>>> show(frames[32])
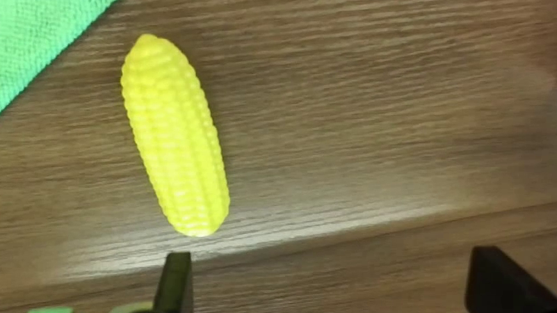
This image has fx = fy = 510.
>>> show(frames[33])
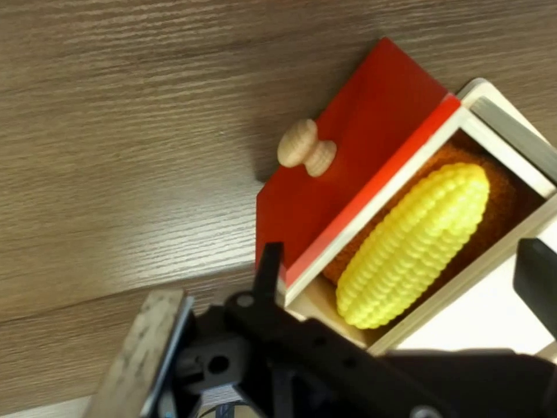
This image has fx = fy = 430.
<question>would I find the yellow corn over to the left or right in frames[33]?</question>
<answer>Right</answer>
